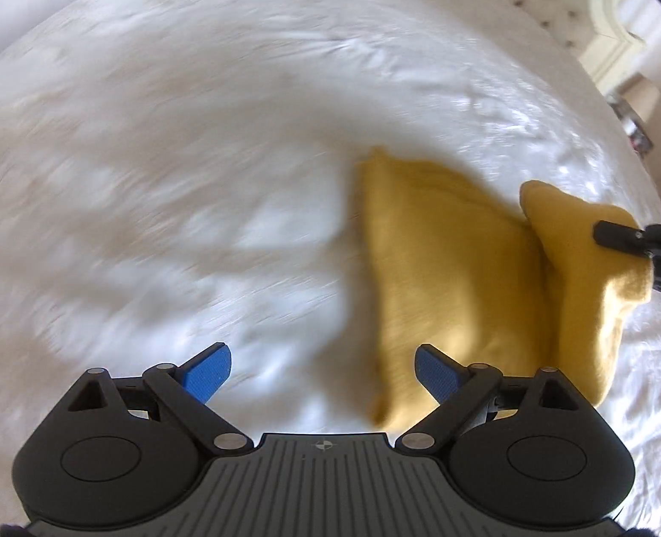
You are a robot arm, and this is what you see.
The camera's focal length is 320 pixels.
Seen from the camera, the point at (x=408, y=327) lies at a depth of 0.241 m.
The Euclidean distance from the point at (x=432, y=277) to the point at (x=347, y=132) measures 0.170 m.
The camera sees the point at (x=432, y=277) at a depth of 0.262 m.
